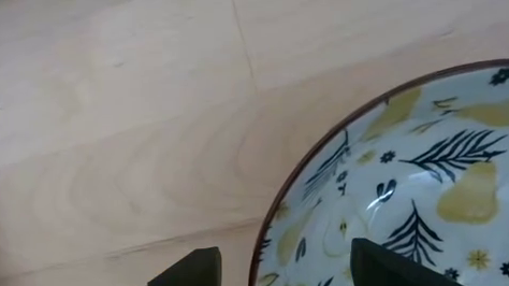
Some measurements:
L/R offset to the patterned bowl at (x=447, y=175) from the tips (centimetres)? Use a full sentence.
To line the gripper up with the patterned bowl at (x=447, y=175), it needs to move 5.9 centimetres to the right.
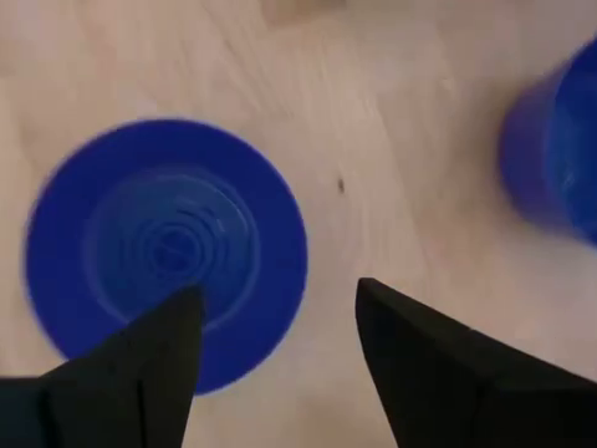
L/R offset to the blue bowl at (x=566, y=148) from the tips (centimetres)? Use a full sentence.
To line the gripper up with the blue bowl at (x=566, y=148), it needs to move 17.9 centimetres to the right.
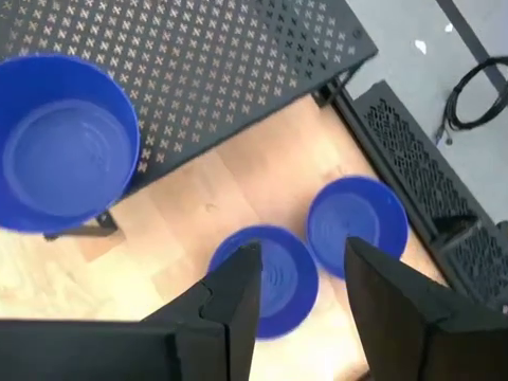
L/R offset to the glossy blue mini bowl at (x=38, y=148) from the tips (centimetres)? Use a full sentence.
To line the gripper up with the glossy blue mini bowl at (x=38, y=148), it needs to move 18.9 centimetres to the left.
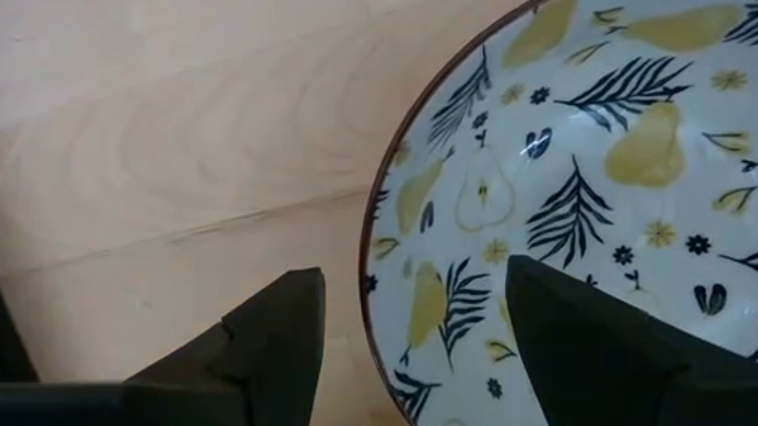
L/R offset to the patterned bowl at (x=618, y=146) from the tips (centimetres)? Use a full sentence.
To line the gripper up with the patterned bowl at (x=618, y=146), it needs to move 5.9 centimetres to the right.
